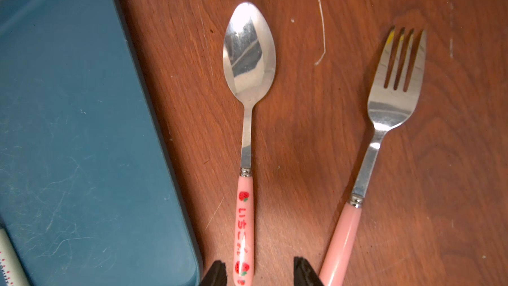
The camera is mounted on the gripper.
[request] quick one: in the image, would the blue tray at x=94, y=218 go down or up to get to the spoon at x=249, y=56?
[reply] up
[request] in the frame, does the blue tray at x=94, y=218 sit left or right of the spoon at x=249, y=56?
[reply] left
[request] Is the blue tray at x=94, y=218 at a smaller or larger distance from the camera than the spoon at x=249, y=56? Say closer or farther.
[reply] farther
